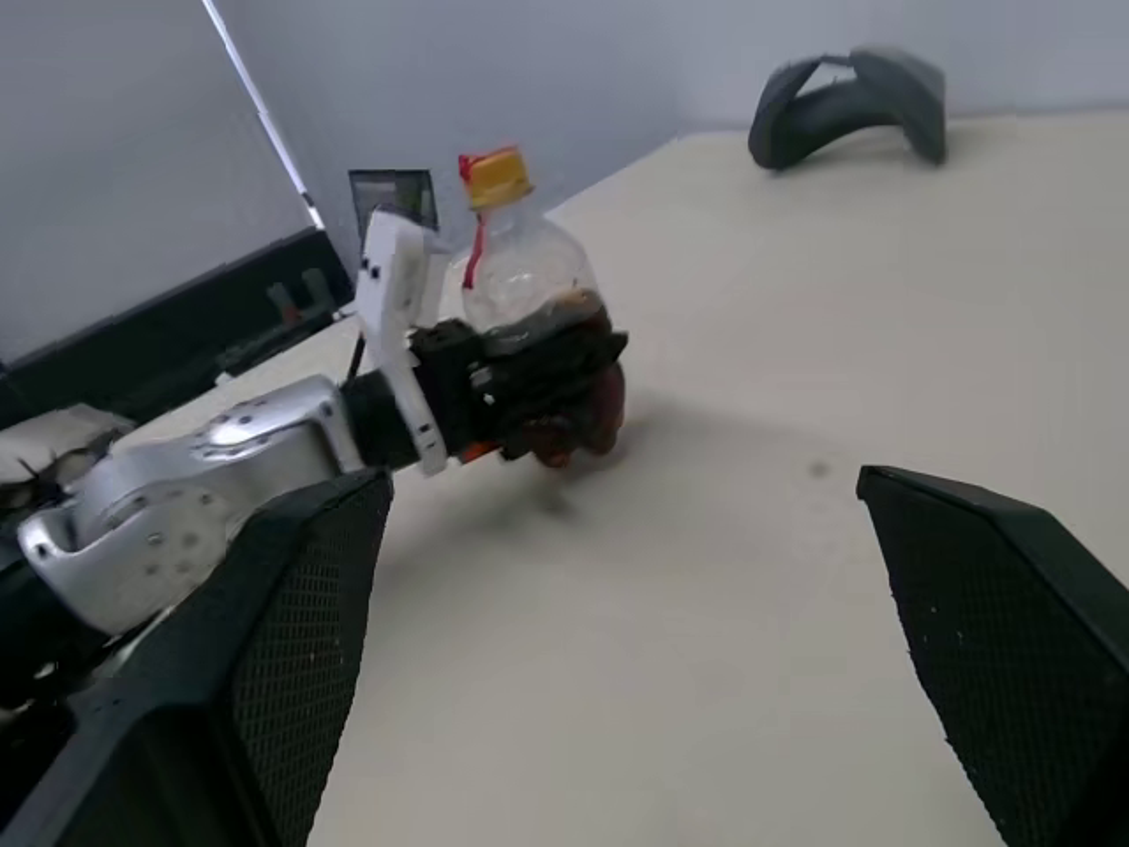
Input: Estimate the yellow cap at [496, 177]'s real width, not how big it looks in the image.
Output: 30mm
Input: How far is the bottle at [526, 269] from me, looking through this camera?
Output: 332mm
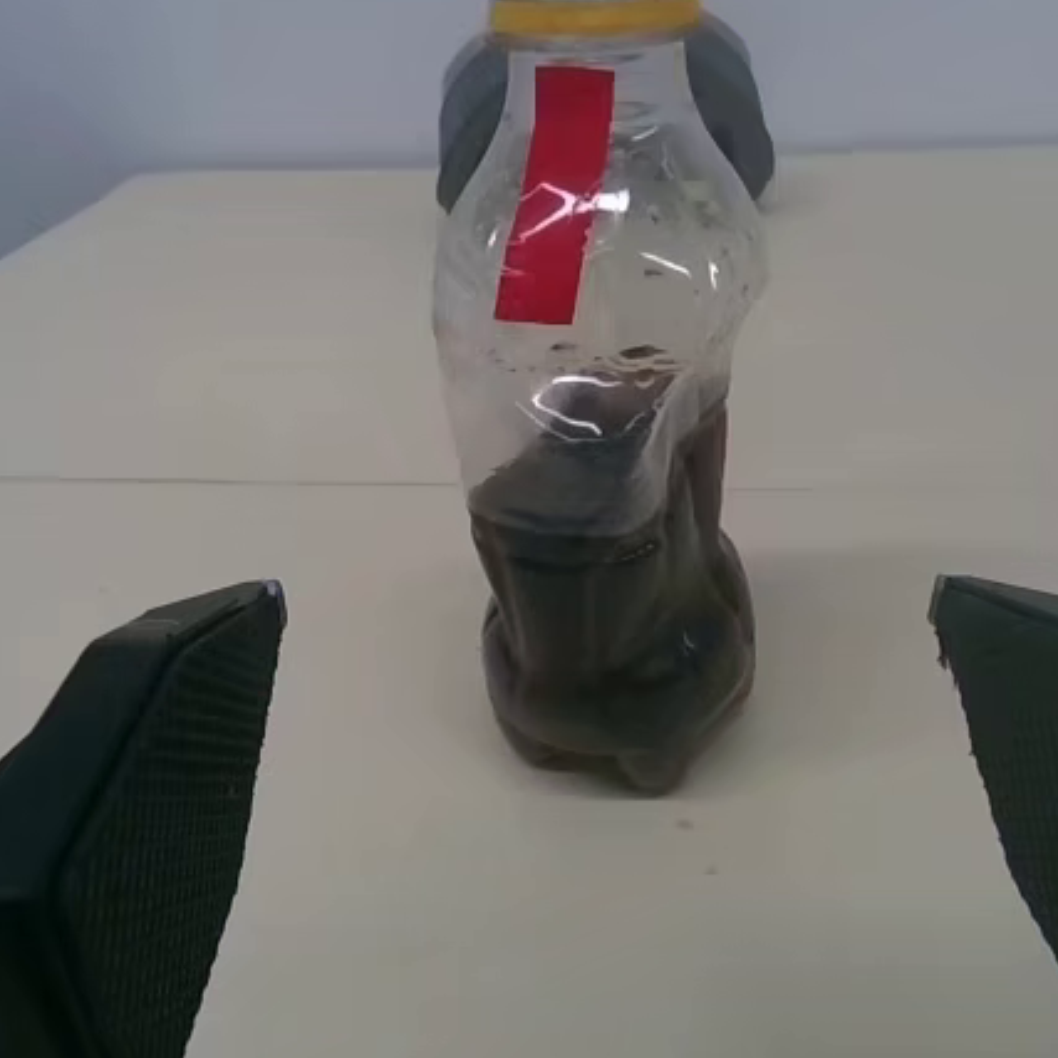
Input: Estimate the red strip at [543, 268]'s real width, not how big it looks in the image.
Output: 11mm
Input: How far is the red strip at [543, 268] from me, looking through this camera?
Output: 147mm
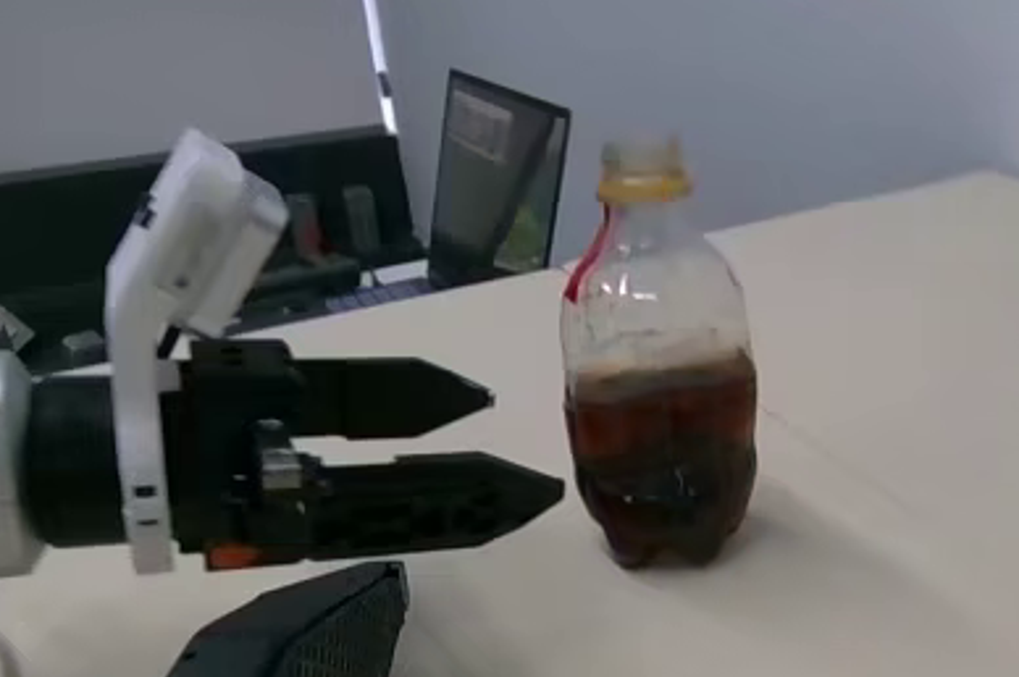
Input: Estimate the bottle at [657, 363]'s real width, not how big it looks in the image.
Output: 66mm
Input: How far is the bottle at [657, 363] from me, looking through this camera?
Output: 355mm
